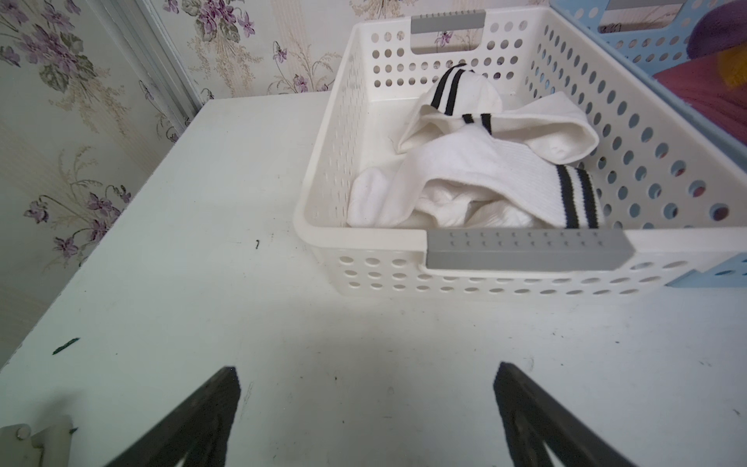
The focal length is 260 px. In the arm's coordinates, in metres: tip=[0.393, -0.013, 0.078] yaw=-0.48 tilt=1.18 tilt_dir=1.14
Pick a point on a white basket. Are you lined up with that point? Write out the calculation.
White basket: at (538, 57)
Going straight down, the gripper lands at: (383, 410)
Offset right in the image ≈ 0.182 m
Offset up in the image ≈ 0.292 m
Image right, in the arm's axes = (cos(yaw), sin(yaw)) = (cos(-0.48), sin(-0.48)) = (0.887, -0.462)
Image up, in the arm's axes = (-sin(yaw), cos(yaw)) = (0.462, 0.887)
Move = offset right × image right + offset up × image up = 0.182 × (0.887, -0.462) + 0.292 × (0.462, 0.887) = (0.296, 0.175) m
Target = tip + move = (0.393, -0.013) + (0.296, 0.175) = (0.689, 0.162) m
Distance to move = √(0.296² + 0.175²) = 0.344 m
Lined up (within 0.02 m)? 0.344 ≥ 0.02, so no
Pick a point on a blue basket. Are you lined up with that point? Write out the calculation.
Blue basket: at (631, 46)
Going straight down, the gripper lands at: (383, 410)
Offset right in the image ≈ 0.306 m
Offset up in the image ≈ 0.327 m
Image right, in the arm's axes = (cos(yaw), sin(yaw)) = (cos(-0.48), sin(-0.48)) = (0.887, -0.462)
Image up, in the arm's axes = (-sin(yaw), cos(yaw)) = (0.462, 0.887)
Move = offset right × image right + offset up × image up = 0.306 × (0.887, -0.462) + 0.327 × (0.462, 0.887) = (0.422, 0.149) m
Target = tip + move = (0.393, -0.013) + (0.422, 0.149) = (0.815, 0.136) m
Distance to move = √(0.422² + 0.149²) = 0.448 m
Lined up (within 0.02 m)? 0.448 ≥ 0.02, so no
